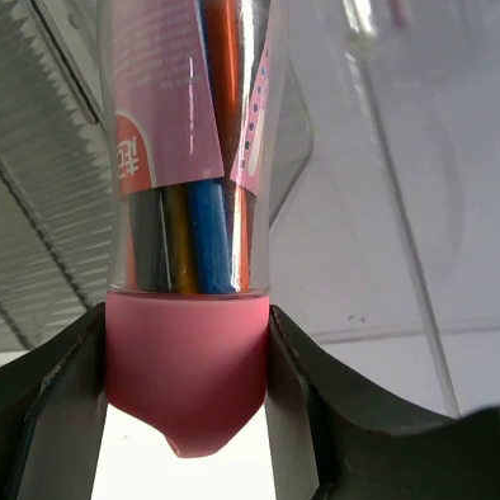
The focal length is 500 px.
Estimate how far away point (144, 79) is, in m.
0.113
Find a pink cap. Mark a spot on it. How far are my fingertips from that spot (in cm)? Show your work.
Where the fingertips would meet: at (187, 315), depth ~ 14.9 cm
Pink cap: at (187, 359), depth ~ 11.1 cm
Forward = object depth - fingertip depth = 11.1 - 14.9 = -3.8 cm
Right of the fingertips ~ 0.2 cm
Down from the fingertips ~ 0.6 cm
Total distance = sqrt(forward**2 + right**2 + down**2) = sqrt((-3.8)**2 + 0.2**2 + 0.6**2) = 3.9 cm
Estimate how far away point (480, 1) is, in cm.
25.1
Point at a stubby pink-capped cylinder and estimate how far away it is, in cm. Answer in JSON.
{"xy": [192, 42], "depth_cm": 11.0}
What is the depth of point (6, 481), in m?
0.068
